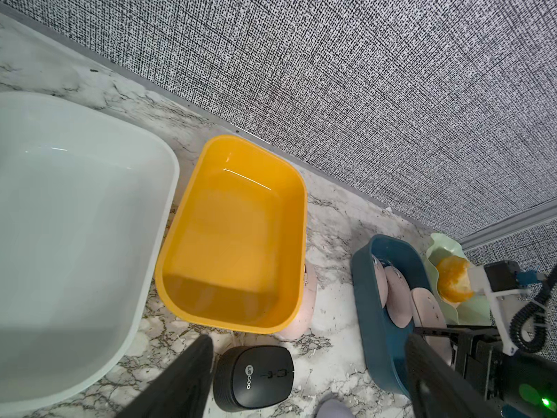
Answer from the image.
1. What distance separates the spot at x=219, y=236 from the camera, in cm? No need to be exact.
I'd estimate 34cm.
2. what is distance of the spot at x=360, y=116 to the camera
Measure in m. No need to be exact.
0.44m or so.
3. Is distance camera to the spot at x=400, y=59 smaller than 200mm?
Nope.
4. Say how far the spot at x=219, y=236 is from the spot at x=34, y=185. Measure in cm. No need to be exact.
19cm or so.
